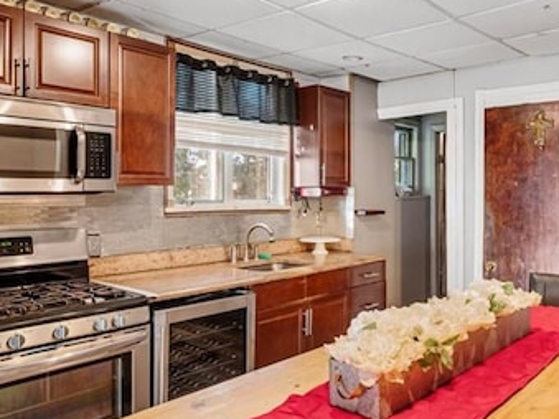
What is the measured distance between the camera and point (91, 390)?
243 cm

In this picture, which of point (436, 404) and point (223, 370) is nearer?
point (436, 404)

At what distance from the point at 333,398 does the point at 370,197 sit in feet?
11.5

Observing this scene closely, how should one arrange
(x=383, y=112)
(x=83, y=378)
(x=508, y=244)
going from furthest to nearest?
(x=383, y=112), (x=508, y=244), (x=83, y=378)

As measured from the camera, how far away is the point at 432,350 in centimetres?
140

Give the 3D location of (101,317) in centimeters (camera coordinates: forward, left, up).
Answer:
(242, 77, -47)

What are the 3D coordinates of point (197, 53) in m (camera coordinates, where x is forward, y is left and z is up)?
(3.69, 0.55, 1.07)

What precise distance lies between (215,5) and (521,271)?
2.84 meters

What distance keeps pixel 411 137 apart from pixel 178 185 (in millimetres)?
3012

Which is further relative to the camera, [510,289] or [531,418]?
[510,289]

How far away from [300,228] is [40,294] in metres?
2.23

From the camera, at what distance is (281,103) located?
4148mm

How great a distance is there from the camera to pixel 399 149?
5.59m

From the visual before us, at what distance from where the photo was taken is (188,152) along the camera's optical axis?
373cm

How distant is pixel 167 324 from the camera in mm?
2677

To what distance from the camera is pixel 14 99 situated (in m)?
2.53

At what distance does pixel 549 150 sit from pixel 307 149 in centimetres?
182

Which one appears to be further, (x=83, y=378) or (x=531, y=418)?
(x=83, y=378)

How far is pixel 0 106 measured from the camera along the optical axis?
97.4 inches

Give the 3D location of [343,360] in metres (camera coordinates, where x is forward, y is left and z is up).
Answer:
(1.34, -0.16, -0.38)

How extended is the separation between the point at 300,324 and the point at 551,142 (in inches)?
86.9

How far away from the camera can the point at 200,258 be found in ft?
12.2

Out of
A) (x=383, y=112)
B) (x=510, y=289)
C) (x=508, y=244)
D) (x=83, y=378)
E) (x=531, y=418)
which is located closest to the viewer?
(x=531, y=418)
